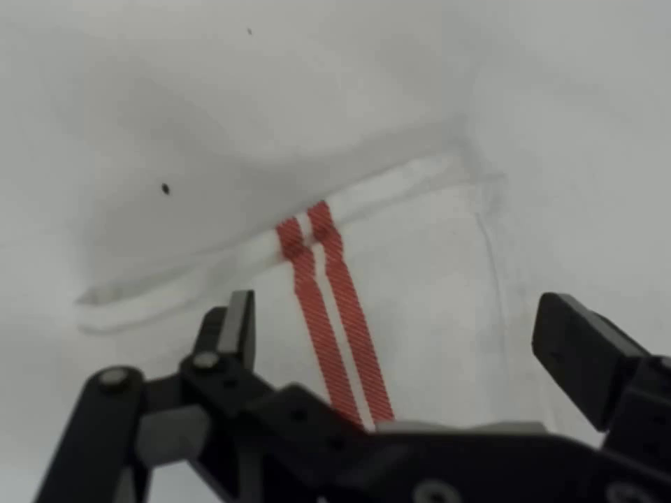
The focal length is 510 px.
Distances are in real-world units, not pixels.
Please give distance of the spot at [374, 124] from the spot at [19, 394]. No need to be exact.
Answer: I get 17 cm.
Camera distance of the spot at [175, 441]? No need to be exact.
Answer: I'd estimate 11 cm.
Is the spot at [588, 347] nearer than 6 cm to the camera or not?
Answer: Nope.
